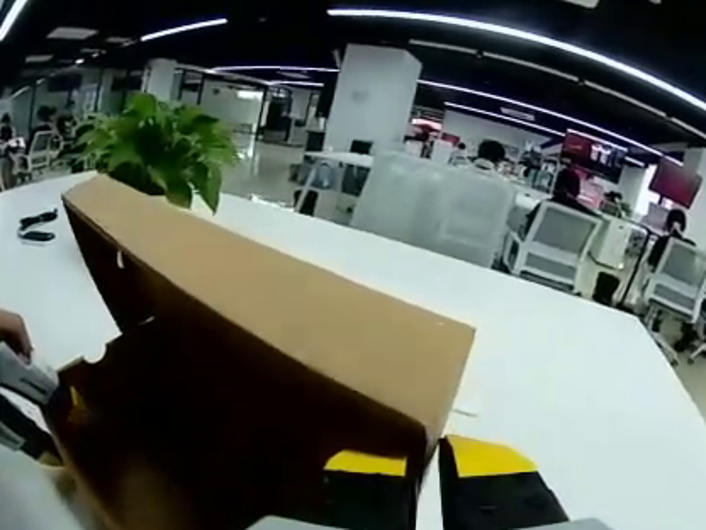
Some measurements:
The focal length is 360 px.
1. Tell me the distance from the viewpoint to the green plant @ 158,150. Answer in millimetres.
584 millimetres
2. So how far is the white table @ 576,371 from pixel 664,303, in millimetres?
2393 millimetres
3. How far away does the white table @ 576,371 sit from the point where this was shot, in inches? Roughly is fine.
20 inches
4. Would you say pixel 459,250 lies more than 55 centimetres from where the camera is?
Yes
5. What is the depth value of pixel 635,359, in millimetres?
553 millimetres
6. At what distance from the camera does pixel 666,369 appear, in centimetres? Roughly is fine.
52 centimetres
